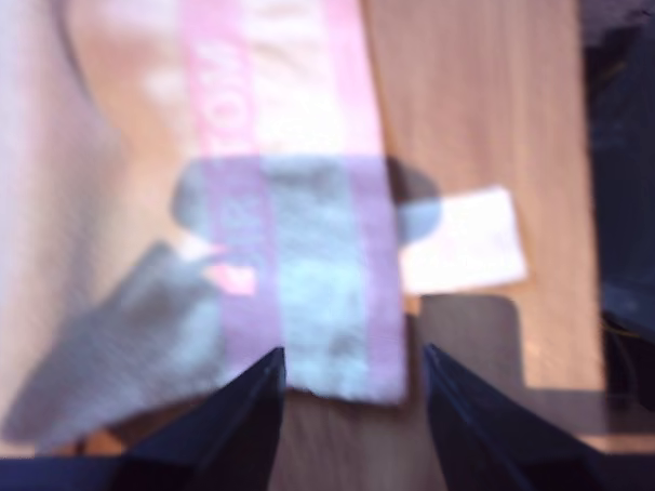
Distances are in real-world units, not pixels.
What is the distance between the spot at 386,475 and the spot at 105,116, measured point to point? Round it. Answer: around 16 cm
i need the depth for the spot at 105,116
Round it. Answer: around 18 cm
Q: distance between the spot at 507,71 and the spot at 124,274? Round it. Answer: around 15 cm
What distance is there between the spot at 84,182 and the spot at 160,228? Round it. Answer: around 3 cm
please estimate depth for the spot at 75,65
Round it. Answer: around 18 cm
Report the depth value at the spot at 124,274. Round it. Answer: around 18 cm
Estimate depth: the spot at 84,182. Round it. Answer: around 17 cm
